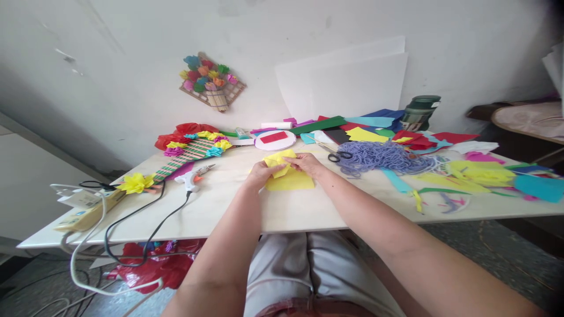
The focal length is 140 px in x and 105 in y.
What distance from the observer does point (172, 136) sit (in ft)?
2.13

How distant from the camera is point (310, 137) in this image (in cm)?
59.4

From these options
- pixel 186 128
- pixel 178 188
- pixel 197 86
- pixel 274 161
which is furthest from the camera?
pixel 186 128

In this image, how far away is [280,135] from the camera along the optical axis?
62.3 cm

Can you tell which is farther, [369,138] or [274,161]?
[369,138]

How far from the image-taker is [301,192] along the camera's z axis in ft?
1.13

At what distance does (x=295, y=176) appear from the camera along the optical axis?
39.8 centimetres

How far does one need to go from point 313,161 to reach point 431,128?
108.6cm

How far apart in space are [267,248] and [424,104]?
78.3cm

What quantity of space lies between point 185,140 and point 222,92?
0.35 m

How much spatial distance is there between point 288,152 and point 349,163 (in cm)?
19.7

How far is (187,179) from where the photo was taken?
414 millimetres

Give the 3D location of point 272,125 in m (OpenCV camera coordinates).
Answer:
(-0.023, -0.221, 0.715)

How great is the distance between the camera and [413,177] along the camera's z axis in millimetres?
343

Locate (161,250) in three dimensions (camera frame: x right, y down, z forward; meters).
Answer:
(-0.691, 0.740, 0.822)

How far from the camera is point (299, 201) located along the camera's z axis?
0.32m

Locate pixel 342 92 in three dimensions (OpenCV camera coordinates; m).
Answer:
(0.292, -0.391, 0.623)

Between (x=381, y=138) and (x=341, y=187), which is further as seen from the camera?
(x=381, y=138)

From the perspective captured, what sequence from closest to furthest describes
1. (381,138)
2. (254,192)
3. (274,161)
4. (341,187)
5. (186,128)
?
1. (341,187)
2. (254,192)
3. (274,161)
4. (381,138)
5. (186,128)

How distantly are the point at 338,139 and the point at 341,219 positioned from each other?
399 millimetres

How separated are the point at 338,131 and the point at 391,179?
329 millimetres

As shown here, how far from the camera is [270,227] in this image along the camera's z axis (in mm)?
274

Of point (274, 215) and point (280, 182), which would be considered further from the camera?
point (280, 182)
